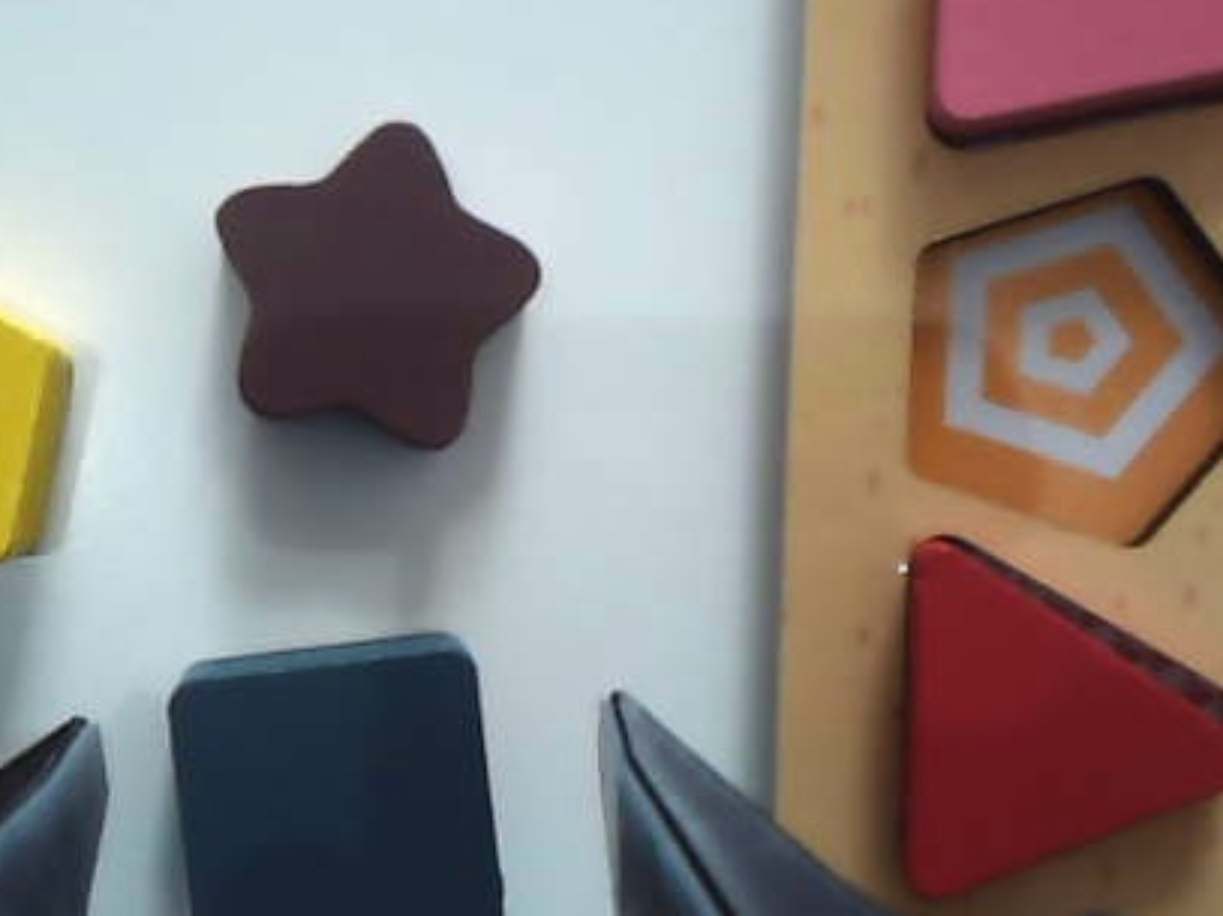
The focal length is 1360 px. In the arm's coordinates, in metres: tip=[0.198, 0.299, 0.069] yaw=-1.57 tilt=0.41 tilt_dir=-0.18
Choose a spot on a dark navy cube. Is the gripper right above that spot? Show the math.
Dark navy cube: at (335, 800)
Spot straight below the gripper: (345, 737)
Error right in the image ~ -0.001 m
Error up in the image ~ -0.007 m
Image right, in the arm's axes = (cos(yaw), sin(yaw)) = (cos(-1.57), sin(-1.57)) = (0.001, -1.000)
Image up, in the arm's axes = (-sin(yaw), cos(yaw)) = (1.000, 0.001)
Move = error right * image right + error up * image up = -0.001 * (0.001, -1.000) + (-0.007) * (1.000, 0.001) = (-0.007, 0.001) m
Target = tip + move = (0.198, 0.299) + (-0.007, 0.001) = (0.191, 0.300) m
Distance to move = sqrt((-0.007)**2 + 0.001**2) = 0.007 m
Lined up (within 0.02 m)? 0.007 < 0.02, so yes
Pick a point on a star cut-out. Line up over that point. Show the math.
Star cut-out: at (374, 280)
Spot straight below the gripper: (345, 737)
Error right in the image ~ -0.001 m
Error up in the image ~ 0.047 m
Image right, in the arm's axes = (cos(yaw), sin(yaw)) = (cos(-1.57), sin(-1.57)) = (0.001, -1.000)
Image up, in the arm's axes = (-sin(yaw), cos(yaw)) = (1.000, 0.001)
Move = error right * image right + error up * image up = -0.001 * (0.001, -1.000) + 0.047 * (1.000, 0.001) = (0.047, 0.001) m
Target = tip + move = (0.198, 0.299) + (0.047, 0.001) = (0.245, 0.300) m
Distance to move = sqrt(0.047**2 + 0.001**2) = 0.047 m
Lined up already (within 0.02 m)? 0.047 >= 0.02, so no
